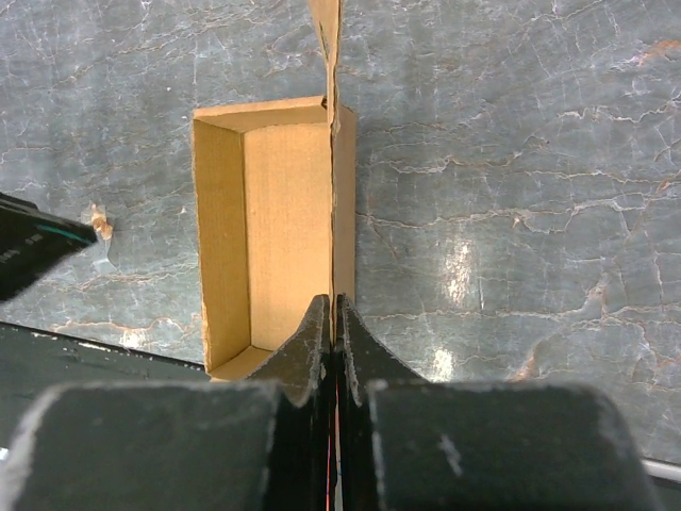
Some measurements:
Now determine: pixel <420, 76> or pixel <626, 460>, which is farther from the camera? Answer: pixel <420, 76>
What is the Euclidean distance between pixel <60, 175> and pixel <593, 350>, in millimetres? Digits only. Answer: 443
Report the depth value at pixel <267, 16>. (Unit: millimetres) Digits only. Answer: 309
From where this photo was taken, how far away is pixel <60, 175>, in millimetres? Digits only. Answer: 352
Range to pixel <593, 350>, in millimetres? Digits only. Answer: 289
